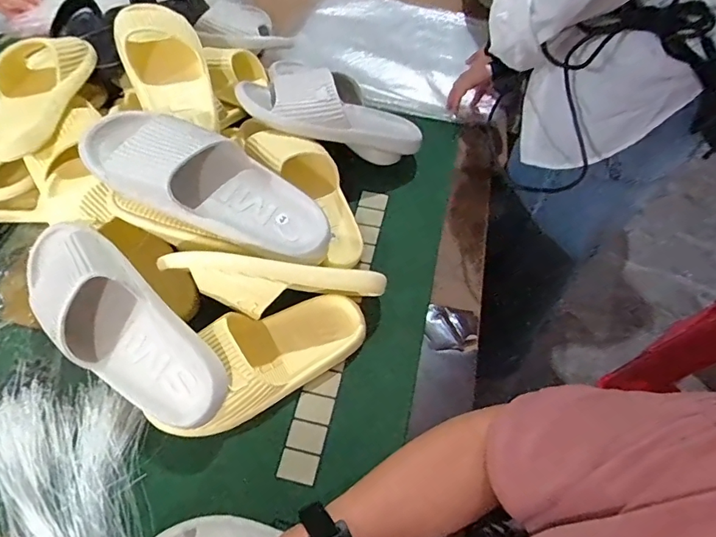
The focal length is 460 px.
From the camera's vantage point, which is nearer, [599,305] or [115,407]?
[115,407]

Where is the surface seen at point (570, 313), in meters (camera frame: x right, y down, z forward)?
(0.602, 0.128, 1.312)

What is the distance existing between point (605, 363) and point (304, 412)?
3.742 ft

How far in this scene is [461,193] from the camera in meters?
0.69

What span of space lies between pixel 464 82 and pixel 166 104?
1.473 ft

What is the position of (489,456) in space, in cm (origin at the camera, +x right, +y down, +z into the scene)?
(11.2, 16.1, 39.6)

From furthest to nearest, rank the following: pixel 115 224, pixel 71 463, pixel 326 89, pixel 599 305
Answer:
pixel 599 305 > pixel 326 89 > pixel 115 224 > pixel 71 463

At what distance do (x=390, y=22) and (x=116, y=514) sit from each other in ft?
3.00

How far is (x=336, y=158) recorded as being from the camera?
2.154 feet

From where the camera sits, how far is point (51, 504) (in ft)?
1.44

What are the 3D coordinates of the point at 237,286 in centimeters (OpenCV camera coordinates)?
(-12.6, 1.9, 48.4)

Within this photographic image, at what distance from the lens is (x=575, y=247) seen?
2.649 feet

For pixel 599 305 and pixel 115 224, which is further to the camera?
pixel 599 305

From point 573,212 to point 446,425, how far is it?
459 millimetres

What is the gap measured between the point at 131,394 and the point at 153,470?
0.08 m

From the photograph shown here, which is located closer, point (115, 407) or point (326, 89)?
point (115, 407)

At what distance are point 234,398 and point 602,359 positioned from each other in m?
1.21

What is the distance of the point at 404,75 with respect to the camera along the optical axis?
0.84 m

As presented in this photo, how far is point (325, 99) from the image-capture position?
600mm

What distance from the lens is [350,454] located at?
1.595 feet

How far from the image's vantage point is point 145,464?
468 millimetres

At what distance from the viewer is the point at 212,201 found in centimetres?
51.5

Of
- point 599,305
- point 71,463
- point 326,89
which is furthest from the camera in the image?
point 599,305
